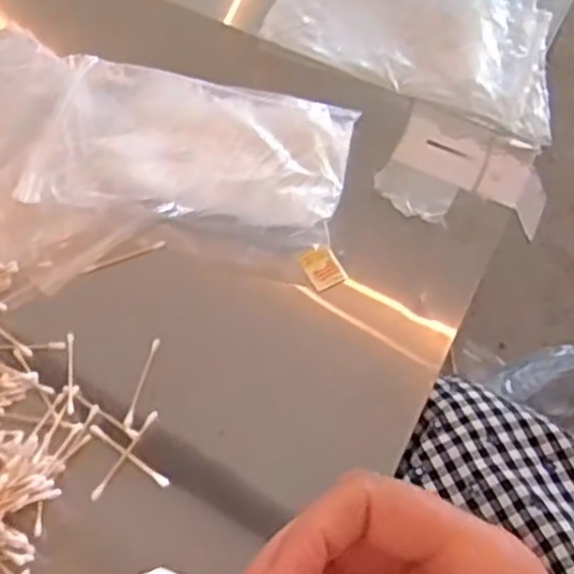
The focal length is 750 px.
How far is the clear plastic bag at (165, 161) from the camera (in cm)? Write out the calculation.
Edges: (42, 128), (343, 189)
Actual size ≈ 28.1 cm
Apparent size = √((343 - 42)² + (189 - 128)²) = 307 px
Depth = focal length · actual size / apparent size = 750 · 28.1 / 307 = 68.6 cm
